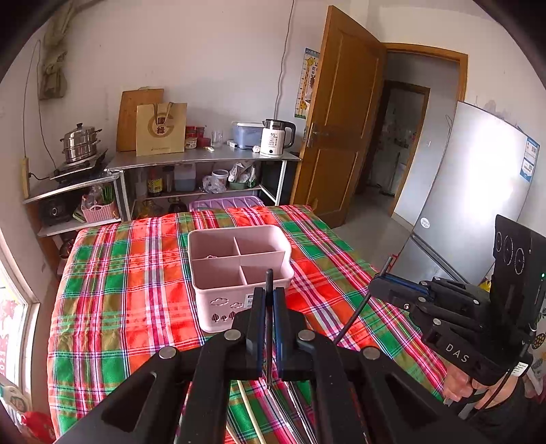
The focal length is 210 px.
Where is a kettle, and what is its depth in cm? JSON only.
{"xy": [275, 138], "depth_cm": 117.7}
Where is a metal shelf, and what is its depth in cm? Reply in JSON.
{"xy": [205, 157], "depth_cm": 108.8}
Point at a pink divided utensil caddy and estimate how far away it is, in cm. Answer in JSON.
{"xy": [239, 260], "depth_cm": 30.8}
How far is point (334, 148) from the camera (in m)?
1.46
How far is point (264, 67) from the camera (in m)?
1.22
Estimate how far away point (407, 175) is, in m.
2.34
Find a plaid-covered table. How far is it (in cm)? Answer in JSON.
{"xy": [137, 290], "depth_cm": 34.5}
